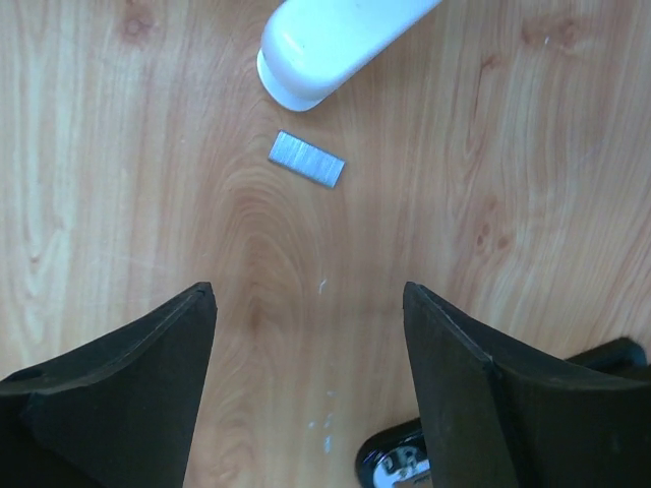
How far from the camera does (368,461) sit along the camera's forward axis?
8.10 inches

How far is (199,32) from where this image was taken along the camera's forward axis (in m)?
0.163

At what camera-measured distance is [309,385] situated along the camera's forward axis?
20.2 centimetres

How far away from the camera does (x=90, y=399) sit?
0.065m

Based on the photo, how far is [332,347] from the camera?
0.199 metres

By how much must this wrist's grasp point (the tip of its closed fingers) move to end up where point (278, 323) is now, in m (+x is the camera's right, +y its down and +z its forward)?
(-0.009, 0.018, 0.044)

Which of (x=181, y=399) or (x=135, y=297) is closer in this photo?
(x=181, y=399)

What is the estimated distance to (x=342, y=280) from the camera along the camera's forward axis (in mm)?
193

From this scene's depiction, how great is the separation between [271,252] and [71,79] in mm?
101

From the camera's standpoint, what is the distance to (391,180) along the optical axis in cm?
18.7

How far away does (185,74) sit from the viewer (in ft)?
0.542

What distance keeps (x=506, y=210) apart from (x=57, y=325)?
7.89 inches

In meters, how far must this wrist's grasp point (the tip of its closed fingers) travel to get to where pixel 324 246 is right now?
0.044

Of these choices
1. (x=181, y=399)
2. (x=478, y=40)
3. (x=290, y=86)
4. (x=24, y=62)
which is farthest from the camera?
(x=478, y=40)

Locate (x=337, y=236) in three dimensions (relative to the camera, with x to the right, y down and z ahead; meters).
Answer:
(0.005, -0.003, 0.189)

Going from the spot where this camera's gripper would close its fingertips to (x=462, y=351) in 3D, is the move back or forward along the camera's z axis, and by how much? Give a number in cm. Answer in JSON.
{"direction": "back", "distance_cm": 6.0}

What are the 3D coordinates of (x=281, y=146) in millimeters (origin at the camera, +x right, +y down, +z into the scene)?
(-17, -38, 170)

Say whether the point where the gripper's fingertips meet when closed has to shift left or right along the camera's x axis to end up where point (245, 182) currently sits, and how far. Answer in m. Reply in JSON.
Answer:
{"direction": "left", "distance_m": 0.021}

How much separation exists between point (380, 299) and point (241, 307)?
6.2 centimetres

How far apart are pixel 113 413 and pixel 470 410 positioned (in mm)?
66

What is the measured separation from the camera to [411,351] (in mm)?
136

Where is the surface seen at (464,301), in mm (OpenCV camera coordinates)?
(64, 27, 205)

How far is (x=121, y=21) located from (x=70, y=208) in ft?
0.243

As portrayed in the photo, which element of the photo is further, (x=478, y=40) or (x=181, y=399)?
(x=478, y=40)

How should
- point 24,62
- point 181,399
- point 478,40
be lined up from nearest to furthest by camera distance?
point 181,399 < point 24,62 < point 478,40

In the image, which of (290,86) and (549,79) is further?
(549,79)

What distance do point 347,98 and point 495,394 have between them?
0.135 metres
